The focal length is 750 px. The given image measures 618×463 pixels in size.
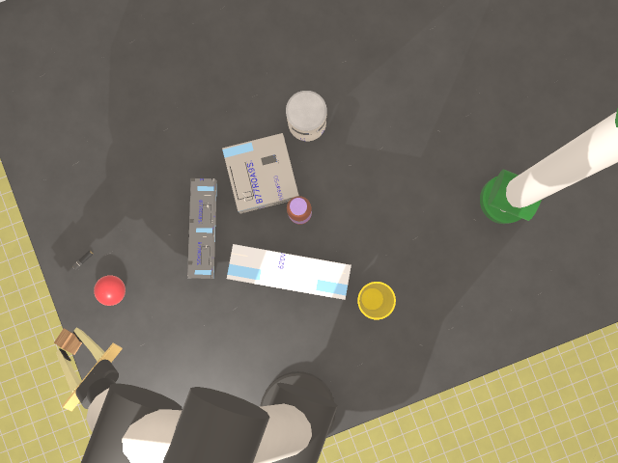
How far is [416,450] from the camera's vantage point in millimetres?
2322

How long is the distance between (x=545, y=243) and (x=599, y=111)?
28.1cm

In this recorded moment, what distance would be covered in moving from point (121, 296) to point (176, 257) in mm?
126

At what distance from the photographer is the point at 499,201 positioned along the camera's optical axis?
4.367ft

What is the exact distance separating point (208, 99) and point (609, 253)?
83.1 cm

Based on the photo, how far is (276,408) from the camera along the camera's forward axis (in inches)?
44.28

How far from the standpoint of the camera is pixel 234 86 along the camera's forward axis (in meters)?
1.47

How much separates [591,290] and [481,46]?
1.705ft

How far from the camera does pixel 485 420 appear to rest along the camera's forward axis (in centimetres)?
232.6

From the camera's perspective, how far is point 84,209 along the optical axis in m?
1.46

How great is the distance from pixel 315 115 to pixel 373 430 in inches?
50.93

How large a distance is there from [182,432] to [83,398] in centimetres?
29.3

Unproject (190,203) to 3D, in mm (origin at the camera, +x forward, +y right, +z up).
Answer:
(1419, -222, 53)

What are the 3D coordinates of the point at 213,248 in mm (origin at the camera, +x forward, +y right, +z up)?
(1433, -180, -32)

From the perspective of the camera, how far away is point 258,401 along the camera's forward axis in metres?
1.43

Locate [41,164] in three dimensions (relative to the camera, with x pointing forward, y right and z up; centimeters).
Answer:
(146.2, -51.6, 12.9)

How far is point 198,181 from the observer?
142.2 cm

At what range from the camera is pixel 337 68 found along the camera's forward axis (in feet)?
4.81
